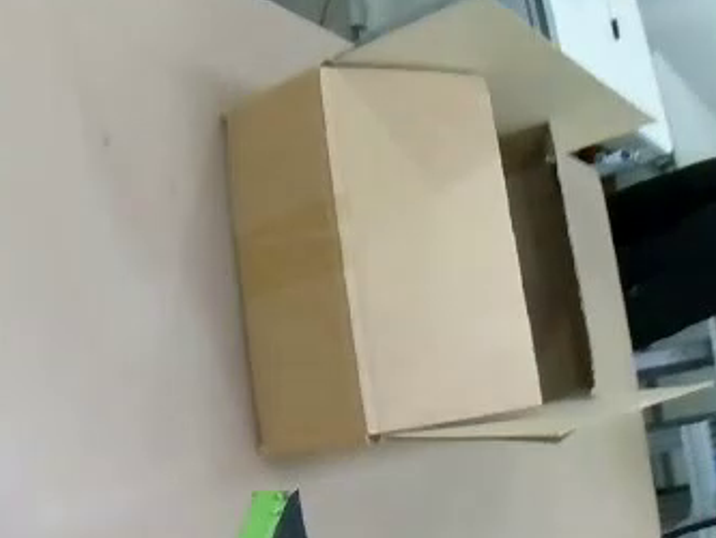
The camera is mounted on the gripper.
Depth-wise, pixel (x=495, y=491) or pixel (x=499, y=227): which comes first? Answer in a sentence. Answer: Between pixel (x=499, y=227) and pixel (x=495, y=491), the nearer to the camera turns out to be pixel (x=499, y=227).
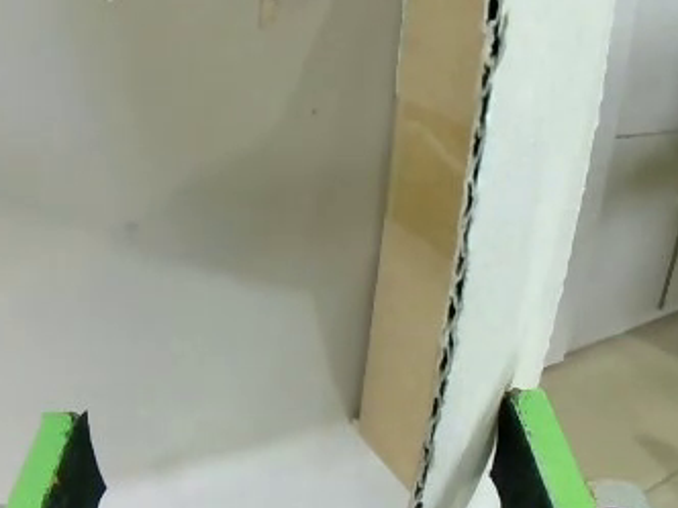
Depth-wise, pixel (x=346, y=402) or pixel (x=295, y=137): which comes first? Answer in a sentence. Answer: Between pixel (x=295, y=137) and pixel (x=346, y=402), the nearer to the camera turns out to be pixel (x=295, y=137).
